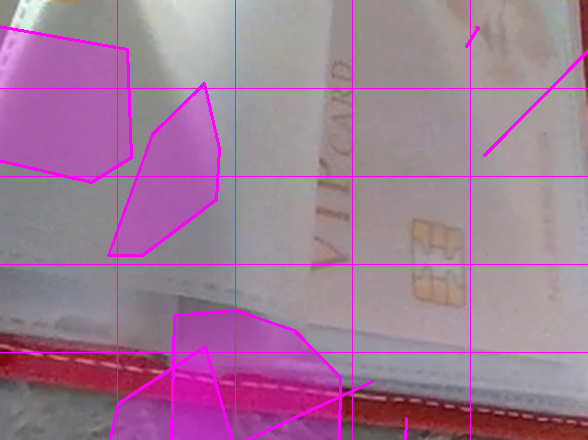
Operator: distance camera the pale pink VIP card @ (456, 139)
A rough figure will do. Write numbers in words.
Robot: five inches
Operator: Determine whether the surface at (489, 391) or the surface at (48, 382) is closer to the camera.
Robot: the surface at (48, 382)
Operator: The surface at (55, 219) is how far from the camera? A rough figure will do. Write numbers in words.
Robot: four inches
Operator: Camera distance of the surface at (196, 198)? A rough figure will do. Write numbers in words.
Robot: four inches
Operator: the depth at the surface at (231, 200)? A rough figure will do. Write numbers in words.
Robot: four inches
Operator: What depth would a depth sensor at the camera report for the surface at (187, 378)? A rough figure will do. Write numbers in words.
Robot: four inches
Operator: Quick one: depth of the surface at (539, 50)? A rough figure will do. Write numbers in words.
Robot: six inches
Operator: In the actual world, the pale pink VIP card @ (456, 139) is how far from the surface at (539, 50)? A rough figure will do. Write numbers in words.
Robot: one inch
